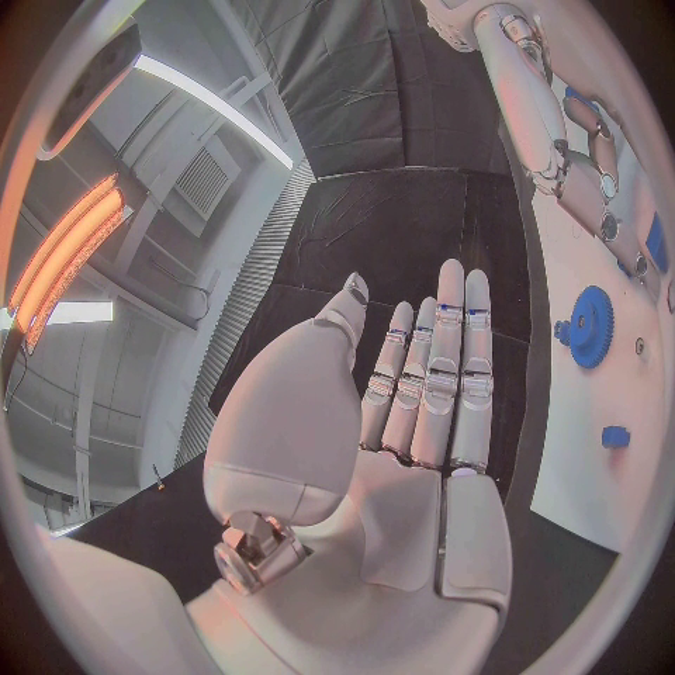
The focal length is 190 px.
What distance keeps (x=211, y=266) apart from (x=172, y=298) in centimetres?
49.6

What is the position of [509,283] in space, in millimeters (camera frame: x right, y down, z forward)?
(703, -185, 595)

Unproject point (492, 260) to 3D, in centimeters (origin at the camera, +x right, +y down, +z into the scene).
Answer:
(66.2, -27.2, 64.7)

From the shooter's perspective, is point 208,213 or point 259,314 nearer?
point 259,314

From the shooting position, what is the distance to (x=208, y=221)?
1.651m

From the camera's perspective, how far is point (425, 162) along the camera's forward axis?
0.970 m

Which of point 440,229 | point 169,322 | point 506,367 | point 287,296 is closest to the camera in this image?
point 506,367

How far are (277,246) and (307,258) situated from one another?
0.392 meters

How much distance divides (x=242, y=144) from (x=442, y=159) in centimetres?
226.7

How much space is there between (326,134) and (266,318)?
1.087 m

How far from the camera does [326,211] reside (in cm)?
115.7

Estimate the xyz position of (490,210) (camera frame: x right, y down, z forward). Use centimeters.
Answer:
(76.4, -52.7, 71.3)

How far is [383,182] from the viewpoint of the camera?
1.048m

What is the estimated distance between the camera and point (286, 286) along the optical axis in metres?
1.107

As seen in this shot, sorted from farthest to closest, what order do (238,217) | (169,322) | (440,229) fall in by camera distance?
(238,217) → (169,322) → (440,229)

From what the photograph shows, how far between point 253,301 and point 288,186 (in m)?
1.020

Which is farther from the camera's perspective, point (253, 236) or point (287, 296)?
point (253, 236)

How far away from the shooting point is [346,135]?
3.268 feet

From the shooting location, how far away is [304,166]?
5.208 ft

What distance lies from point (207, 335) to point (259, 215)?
3.527 ft

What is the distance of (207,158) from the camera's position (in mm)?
1390

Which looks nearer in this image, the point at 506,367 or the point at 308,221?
the point at 506,367

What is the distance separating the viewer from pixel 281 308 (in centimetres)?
106.5
